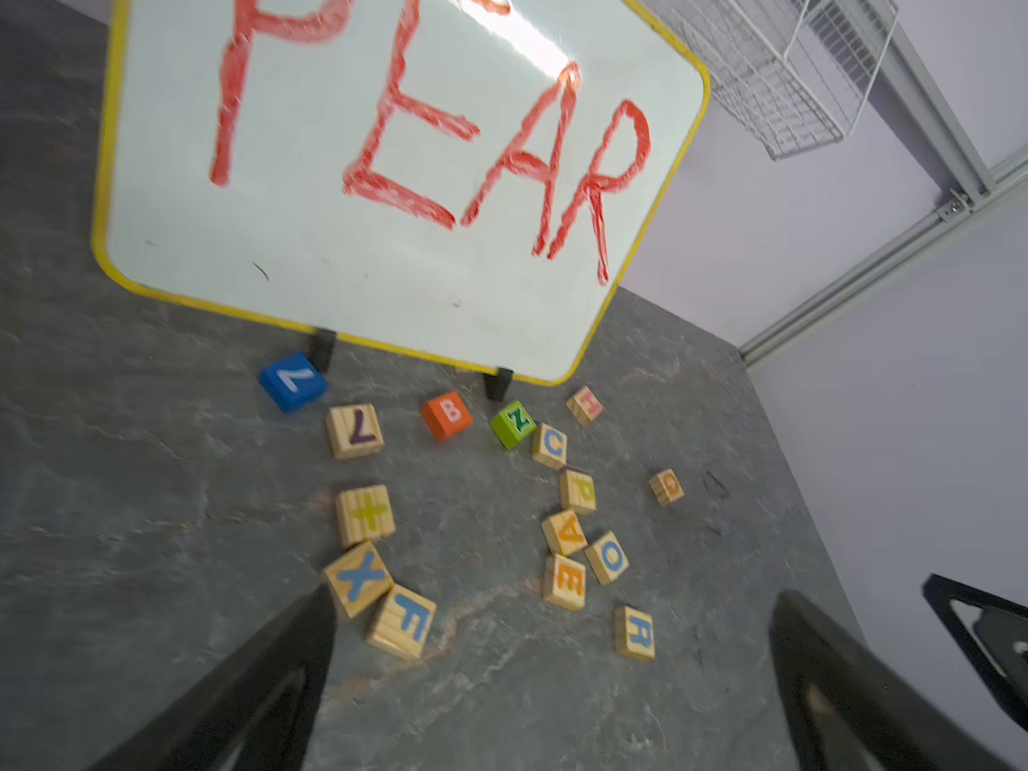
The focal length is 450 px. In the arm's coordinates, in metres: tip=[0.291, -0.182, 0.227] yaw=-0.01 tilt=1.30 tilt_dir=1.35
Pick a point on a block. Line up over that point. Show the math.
Block: at (406, 614)
Where the gripper would land: (281, 733)
Gap right in the image ≈ 0.047 m
Gap up in the image ≈ 0.054 m
Image right, in the arm's axes = (cos(yaw), sin(yaw)) = (cos(-0.01), sin(-0.01)) = (1.000, -0.010)
Image up, in the arm's axes = (-sin(yaw), cos(yaw)) = (0.010, 1.000)
Move = gap right × image right + gap up × image up = 0.047 × (1.000, -0.010) + 0.054 × (0.010, 1.000) = (0.048, 0.054) m
New position = tip + move = (0.291, -0.182) + (0.048, 0.054) = (0.339, -0.128) m
Length of the move = √(0.048² + 0.054²) = 0.072 m
Lined up to begin with (within 0.02 m)? 0.072 ≥ 0.02, so no
